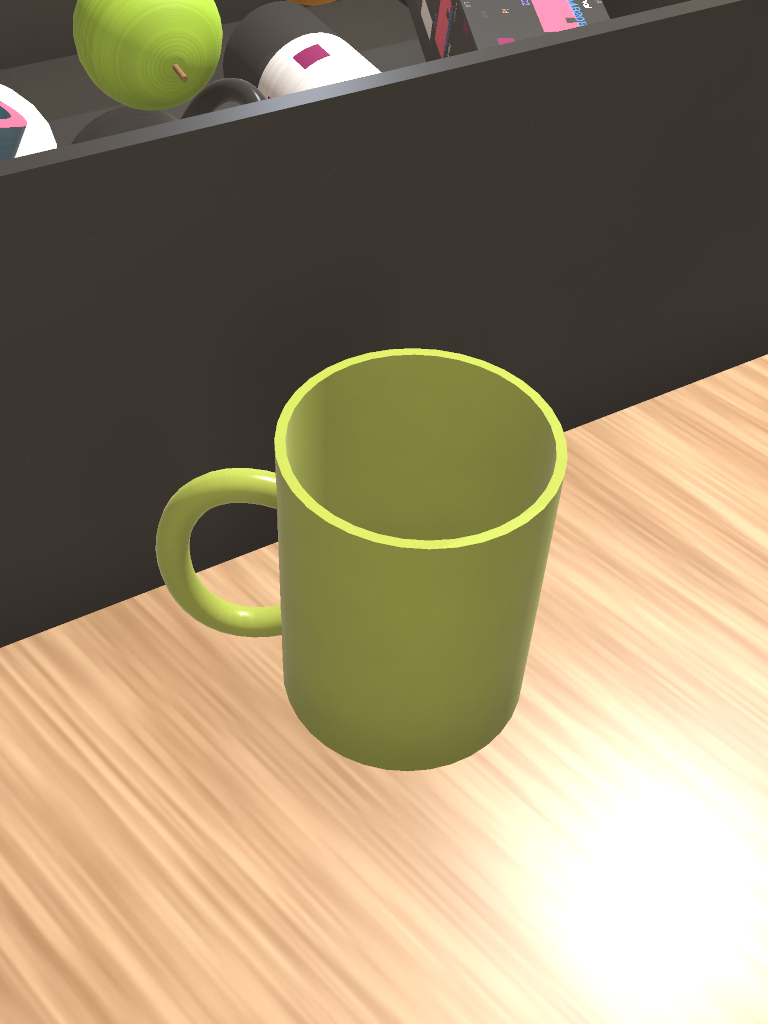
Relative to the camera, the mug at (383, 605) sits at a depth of 0.324 meters.
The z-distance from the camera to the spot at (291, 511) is 0.325 meters.
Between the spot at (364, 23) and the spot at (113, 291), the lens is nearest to the spot at (113, 291).
